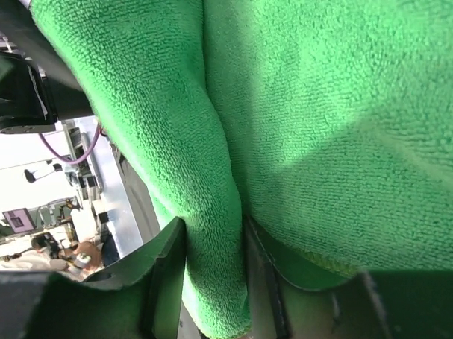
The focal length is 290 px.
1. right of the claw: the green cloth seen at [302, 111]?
Yes.
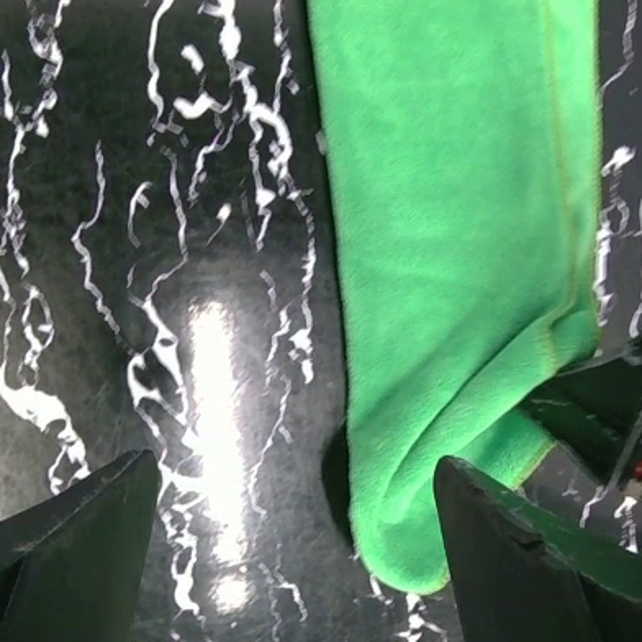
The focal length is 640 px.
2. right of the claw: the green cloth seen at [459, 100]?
Yes.
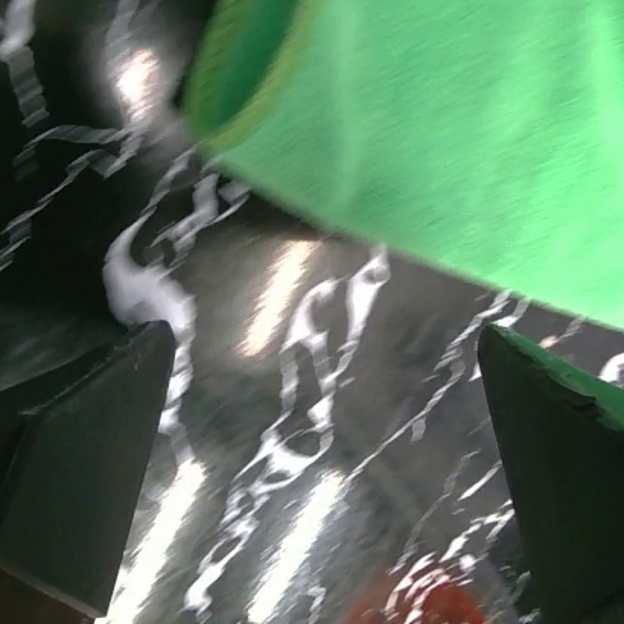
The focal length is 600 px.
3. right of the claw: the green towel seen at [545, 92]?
Yes.
